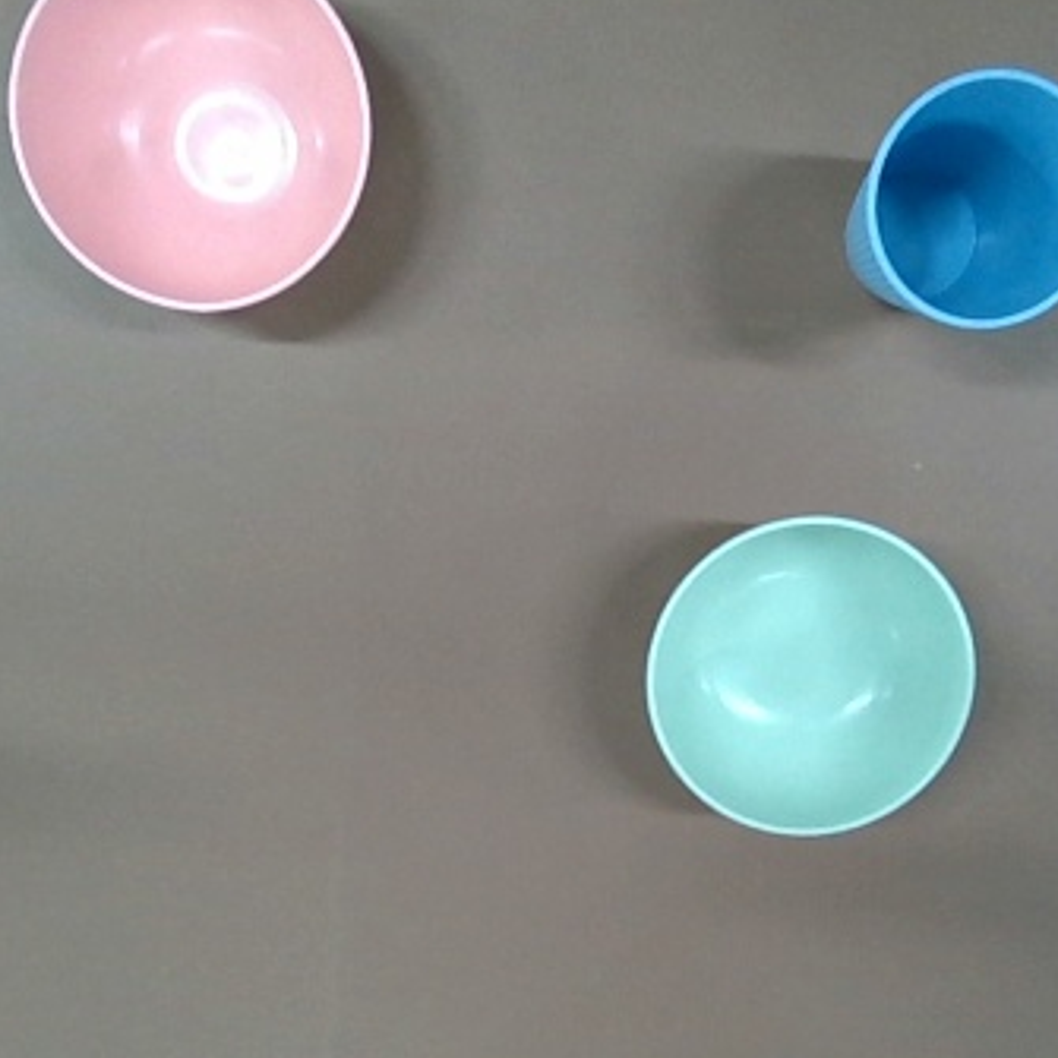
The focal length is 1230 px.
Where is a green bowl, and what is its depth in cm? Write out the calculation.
Position in the image: (810, 671)
Edges: (649, 675), (974, 675)
Span in the image = 974 − 649 = 325 px
Real span ≈ 13.4 cm
Distance = focal length × real span / span in the image = 1230 × 13.4 / 325 = 50.7 cm
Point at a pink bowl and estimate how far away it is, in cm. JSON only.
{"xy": [184, 102], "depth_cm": 48.7}
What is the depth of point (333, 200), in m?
0.475
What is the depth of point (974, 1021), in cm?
59.6
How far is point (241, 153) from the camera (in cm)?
49.6
